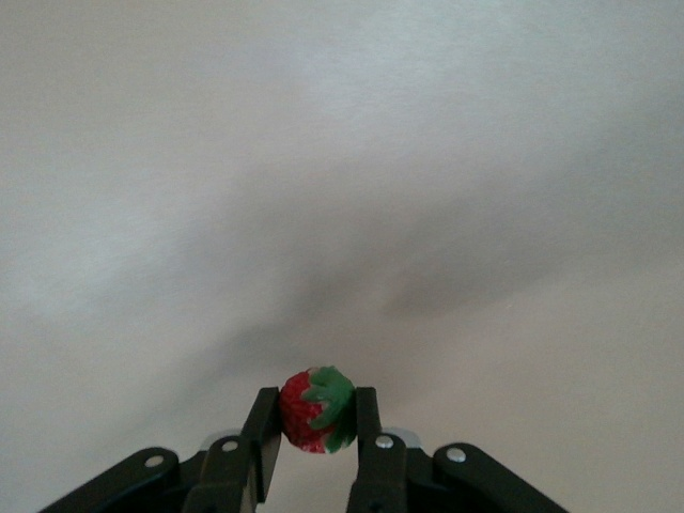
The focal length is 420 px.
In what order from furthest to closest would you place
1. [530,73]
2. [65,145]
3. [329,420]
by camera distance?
[65,145], [530,73], [329,420]

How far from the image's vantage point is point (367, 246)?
22.1 cm

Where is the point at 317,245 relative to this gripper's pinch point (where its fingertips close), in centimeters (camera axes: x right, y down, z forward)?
(-0.4, -6.7, 5.8)

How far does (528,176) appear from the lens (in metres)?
0.205

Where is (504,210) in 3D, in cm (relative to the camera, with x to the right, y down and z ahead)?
(8.2, -2.5, 21.1)

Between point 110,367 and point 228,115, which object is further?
point 110,367

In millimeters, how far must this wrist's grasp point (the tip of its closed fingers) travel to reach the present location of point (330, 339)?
76

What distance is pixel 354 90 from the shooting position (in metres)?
0.197

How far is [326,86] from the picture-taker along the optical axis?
0.197m

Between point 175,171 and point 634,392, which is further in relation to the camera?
point 634,392

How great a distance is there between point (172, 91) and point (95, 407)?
0.201 meters

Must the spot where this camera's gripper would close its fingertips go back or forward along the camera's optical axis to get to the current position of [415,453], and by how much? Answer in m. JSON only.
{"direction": "back", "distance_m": 0.045}

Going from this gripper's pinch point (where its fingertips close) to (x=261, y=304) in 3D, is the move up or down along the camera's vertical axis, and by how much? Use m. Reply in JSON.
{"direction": "up", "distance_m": 0.034}

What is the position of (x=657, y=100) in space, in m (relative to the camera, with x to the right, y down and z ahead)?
(0.145, -0.073, 0.190)

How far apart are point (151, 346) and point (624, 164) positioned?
27.4cm

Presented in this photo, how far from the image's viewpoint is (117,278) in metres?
0.232

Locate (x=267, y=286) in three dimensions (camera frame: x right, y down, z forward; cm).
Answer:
(-4.3, 1.6, 23.0)

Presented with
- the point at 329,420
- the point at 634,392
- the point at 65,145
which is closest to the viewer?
the point at 329,420

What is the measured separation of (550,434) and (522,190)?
15.3cm

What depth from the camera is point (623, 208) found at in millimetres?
206

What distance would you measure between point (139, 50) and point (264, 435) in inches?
7.25

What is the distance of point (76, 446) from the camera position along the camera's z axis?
0.272m

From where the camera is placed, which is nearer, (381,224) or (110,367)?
(381,224)

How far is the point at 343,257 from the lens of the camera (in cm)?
22.4

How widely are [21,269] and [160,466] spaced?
19.3cm

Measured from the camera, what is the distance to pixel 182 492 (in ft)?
0.343
